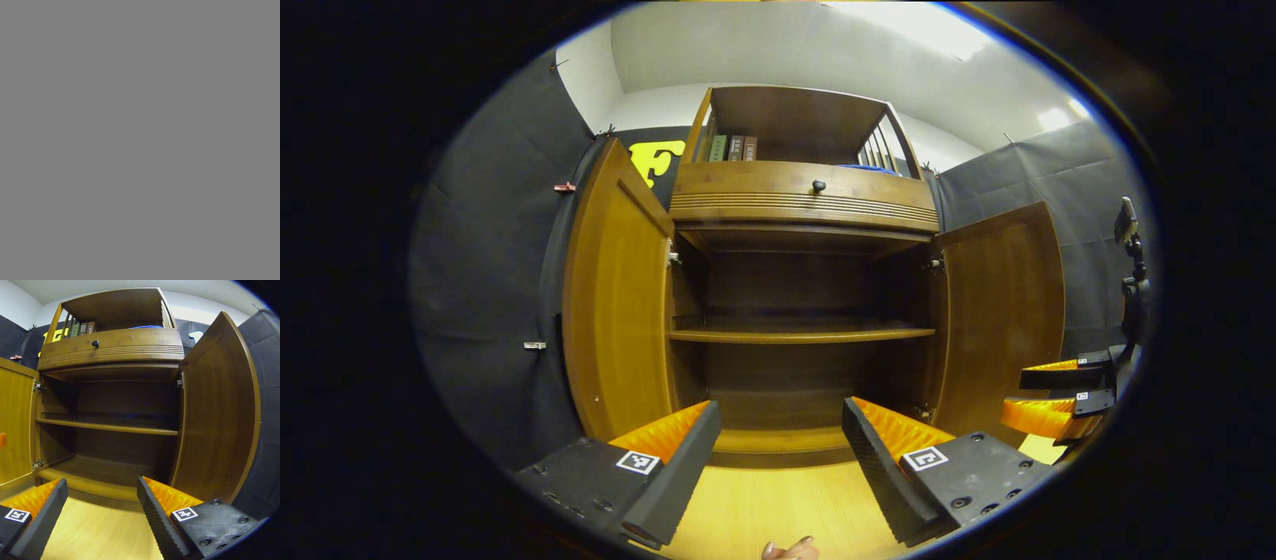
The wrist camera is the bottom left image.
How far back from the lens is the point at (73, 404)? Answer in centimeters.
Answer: That's 76.0 centimeters.
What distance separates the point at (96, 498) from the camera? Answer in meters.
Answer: I'd say 0.536 meters.
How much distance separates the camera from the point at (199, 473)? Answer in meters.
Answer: Estimated at 0.247 meters.
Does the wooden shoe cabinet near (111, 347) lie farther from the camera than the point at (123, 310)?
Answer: No.
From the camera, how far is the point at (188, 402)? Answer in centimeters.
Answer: That's 35.9 centimeters.
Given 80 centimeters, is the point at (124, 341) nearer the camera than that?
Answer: Yes.
